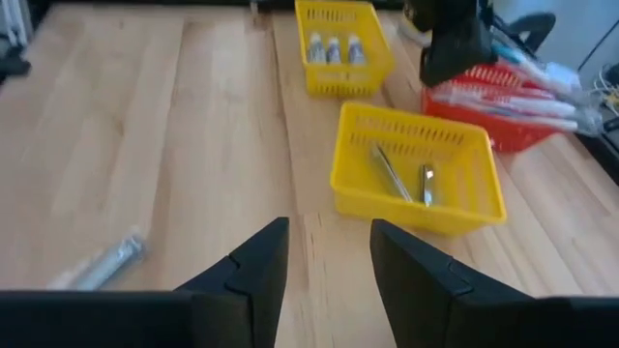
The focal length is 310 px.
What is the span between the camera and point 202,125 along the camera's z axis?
366 mm

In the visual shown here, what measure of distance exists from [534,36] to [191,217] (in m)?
0.62

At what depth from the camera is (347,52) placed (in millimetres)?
458

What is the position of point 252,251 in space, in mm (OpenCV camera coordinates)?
(-13, 19, 77)

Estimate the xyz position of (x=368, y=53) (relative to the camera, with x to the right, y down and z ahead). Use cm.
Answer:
(8.6, -16.7, 42.9)

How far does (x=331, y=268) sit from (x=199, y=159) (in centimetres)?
17.9

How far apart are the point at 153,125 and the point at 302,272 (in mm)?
238

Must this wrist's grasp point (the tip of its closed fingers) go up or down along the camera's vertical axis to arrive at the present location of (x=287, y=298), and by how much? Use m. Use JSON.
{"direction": "down", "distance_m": 0.084}

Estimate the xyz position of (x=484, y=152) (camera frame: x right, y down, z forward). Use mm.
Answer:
(176, -23, 310)

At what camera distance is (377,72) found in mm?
379

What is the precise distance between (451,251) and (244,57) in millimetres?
362

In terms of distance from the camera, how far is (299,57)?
0.46 m

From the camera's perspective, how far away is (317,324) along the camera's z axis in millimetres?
255

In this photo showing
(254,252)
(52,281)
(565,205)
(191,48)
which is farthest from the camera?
(191,48)

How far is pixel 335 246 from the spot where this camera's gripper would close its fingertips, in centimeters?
19.2

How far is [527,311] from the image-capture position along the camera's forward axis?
41 mm

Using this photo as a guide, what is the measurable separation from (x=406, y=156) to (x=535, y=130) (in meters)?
0.14

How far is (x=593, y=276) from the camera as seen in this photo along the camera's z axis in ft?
0.99

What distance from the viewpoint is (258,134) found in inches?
14.39

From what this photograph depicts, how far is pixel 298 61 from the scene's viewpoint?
0.45m

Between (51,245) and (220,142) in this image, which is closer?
(51,245)

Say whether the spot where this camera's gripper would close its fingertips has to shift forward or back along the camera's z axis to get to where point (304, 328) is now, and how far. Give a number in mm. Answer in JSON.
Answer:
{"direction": "forward", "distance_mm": 143}

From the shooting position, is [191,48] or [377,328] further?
[191,48]

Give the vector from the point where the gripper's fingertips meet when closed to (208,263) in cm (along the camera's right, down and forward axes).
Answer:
(-9.6, 5.8, 16.5)

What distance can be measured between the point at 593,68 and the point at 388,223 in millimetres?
2646

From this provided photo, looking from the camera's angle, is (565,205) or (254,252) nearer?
(254,252)

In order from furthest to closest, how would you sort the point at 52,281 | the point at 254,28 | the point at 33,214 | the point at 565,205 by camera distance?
the point at 254,28, the point at 565,205, the point at 33,214, the point at 52,281
